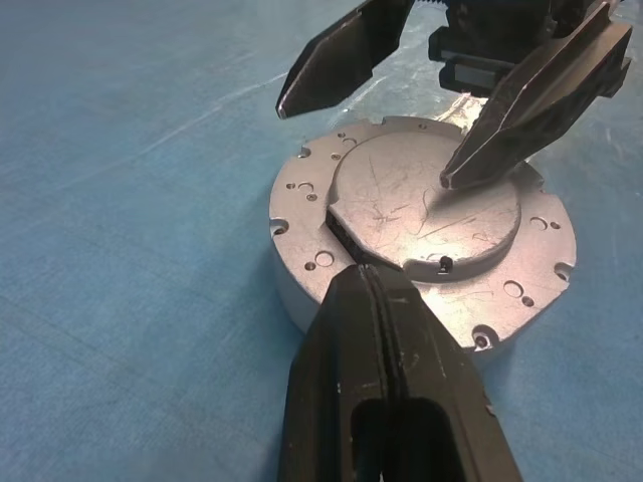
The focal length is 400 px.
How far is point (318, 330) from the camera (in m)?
0.072
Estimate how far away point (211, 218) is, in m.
0.169
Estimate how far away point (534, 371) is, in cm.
13.2
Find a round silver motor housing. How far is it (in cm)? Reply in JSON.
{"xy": [487, 253], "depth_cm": 10.7}
